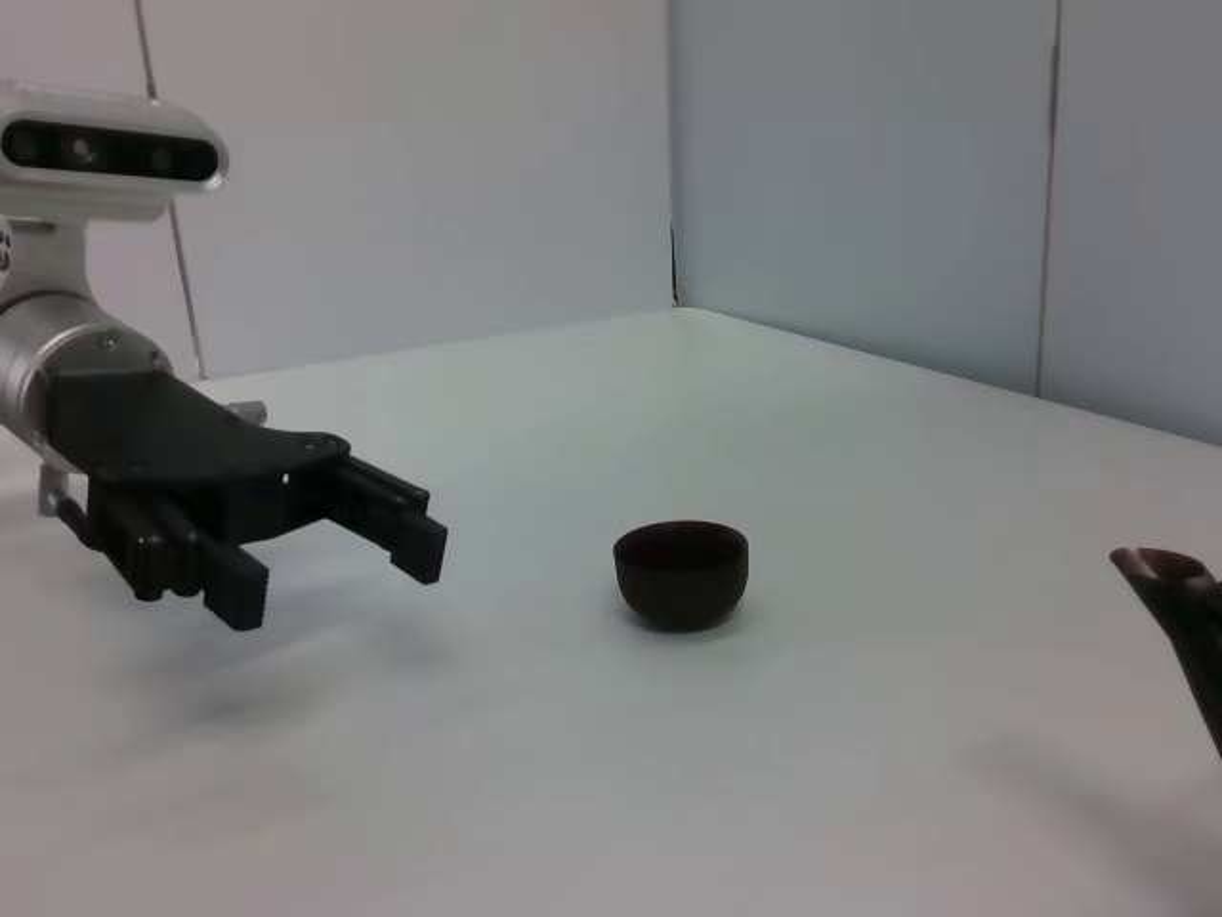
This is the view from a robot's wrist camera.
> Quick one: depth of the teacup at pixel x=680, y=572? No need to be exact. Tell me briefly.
I'd say 41 cm.
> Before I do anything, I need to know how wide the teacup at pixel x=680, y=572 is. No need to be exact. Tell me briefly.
My estimate is 5 cm.
